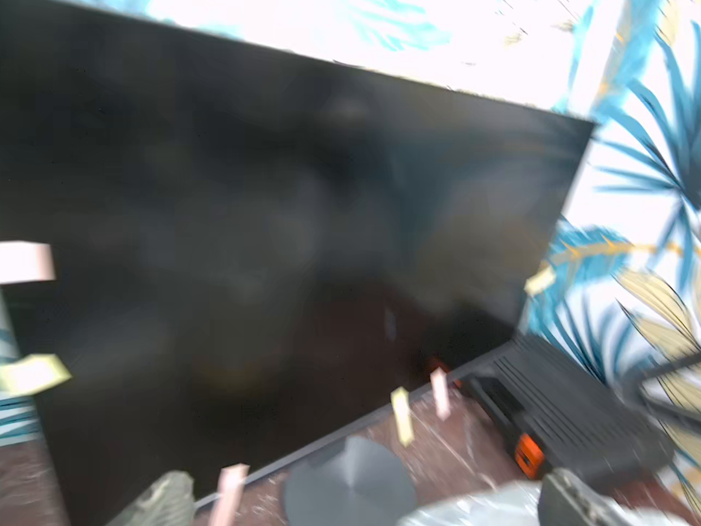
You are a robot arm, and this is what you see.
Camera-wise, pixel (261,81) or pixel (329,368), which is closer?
pixel (261,81)
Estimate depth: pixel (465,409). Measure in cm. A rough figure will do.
74 cm
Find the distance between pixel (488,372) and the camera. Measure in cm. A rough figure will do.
73 cm
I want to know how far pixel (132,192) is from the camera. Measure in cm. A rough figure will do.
21 cm
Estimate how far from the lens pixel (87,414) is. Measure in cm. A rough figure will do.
24 cm
